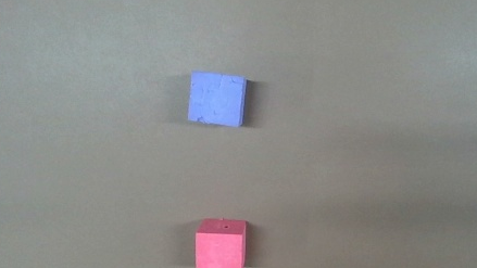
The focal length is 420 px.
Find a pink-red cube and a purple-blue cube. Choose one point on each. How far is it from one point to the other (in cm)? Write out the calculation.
Pink-red cube: pixel (221, 247), depth: about 53.9 cm
Purple-blue cube: pixel (218, 100), depth: about 49.9 cm
Difference in the image plane: about 18.0 cm
Depth difference = 53.9 - 49.9 = 4.0 cm
Distance = sqrt(difference in the image plane^2 + depth difference^2) = sqrt(18.0^2 + 4.0^2) = 18.4 cm
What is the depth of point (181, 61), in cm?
54.2
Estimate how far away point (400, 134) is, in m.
0.569
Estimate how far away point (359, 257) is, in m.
0.608
